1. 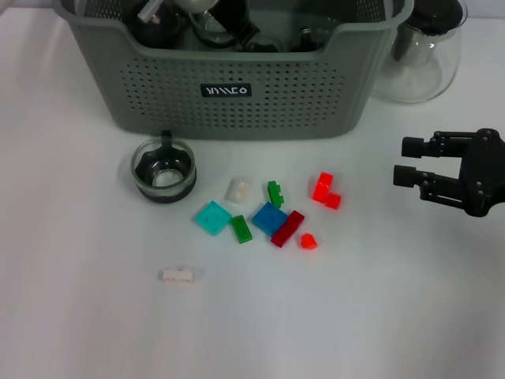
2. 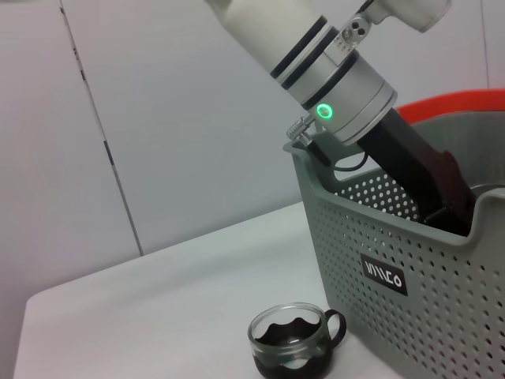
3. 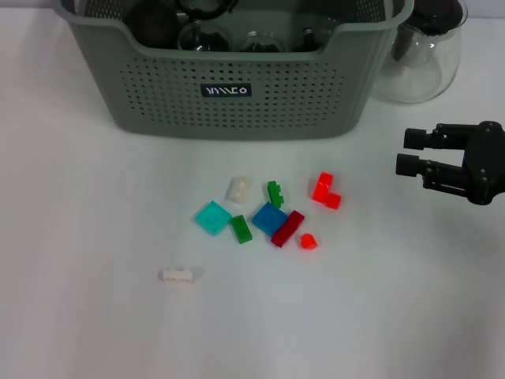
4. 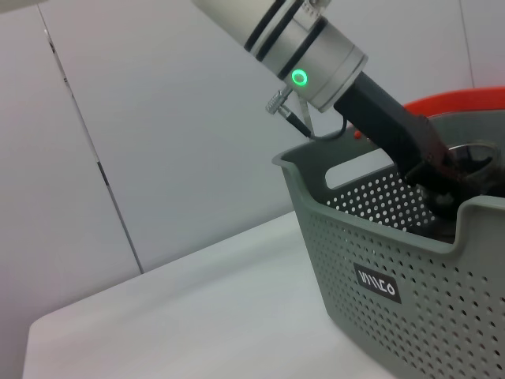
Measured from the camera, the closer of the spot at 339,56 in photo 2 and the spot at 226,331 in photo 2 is the spot at 339,56 in photo 2.
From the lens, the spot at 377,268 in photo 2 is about thirty-nine centimetres away.
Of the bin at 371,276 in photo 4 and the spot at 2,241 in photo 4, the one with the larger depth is the spot at 2,241 in photo 4.
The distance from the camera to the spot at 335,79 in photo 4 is forty-two centimetres.
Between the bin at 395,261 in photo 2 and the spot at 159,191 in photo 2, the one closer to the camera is the bin at 395,261 in photo 2.
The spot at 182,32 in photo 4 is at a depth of eighty-five centimetres.
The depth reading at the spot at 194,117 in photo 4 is eighty-eight centimetres.
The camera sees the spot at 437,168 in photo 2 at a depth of forty-three centimetres.
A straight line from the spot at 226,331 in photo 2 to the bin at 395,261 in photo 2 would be twenty-seven centimetres long.
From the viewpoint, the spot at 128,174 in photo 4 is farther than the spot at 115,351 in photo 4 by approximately twenty-four centimetres.
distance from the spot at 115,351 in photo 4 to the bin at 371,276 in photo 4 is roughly thirty-nine centimetres
